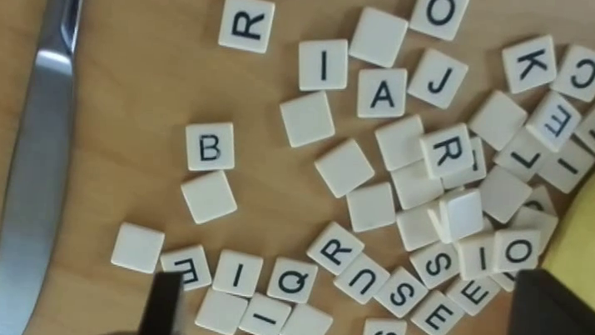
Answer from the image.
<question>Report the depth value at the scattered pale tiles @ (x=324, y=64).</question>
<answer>about 243mm</answer>
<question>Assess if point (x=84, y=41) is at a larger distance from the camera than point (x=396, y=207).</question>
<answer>no</answer>
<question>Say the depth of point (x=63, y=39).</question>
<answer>about 224mm</answer>
